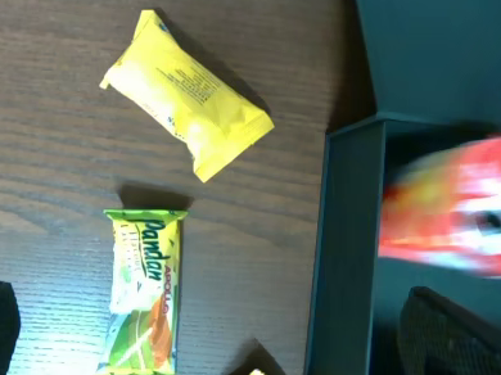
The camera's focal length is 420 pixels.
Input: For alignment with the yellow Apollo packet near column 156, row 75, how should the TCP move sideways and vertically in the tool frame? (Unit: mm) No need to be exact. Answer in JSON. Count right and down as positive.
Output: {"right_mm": -33, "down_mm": -1}
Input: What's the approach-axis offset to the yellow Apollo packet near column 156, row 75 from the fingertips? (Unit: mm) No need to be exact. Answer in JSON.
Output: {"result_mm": 200}
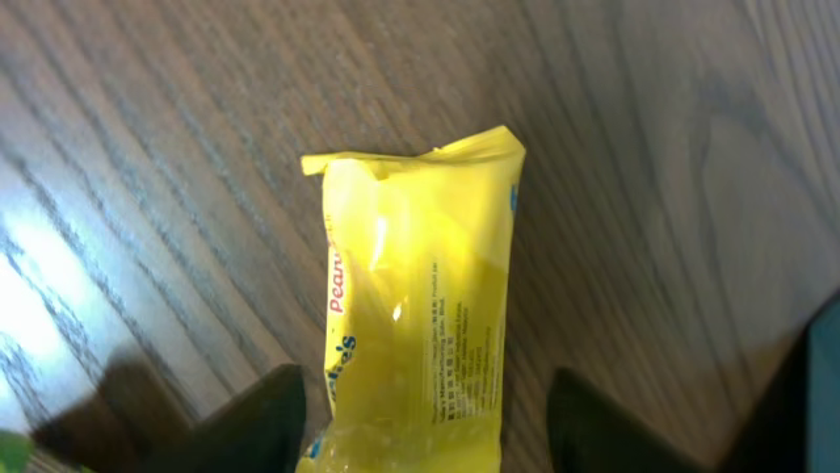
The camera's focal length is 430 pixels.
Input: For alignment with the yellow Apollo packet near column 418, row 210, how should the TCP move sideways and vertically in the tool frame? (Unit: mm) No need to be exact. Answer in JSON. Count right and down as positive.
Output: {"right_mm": -1, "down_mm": -31}
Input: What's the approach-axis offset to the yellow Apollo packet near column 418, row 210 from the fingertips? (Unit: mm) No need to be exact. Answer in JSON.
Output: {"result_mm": 28}
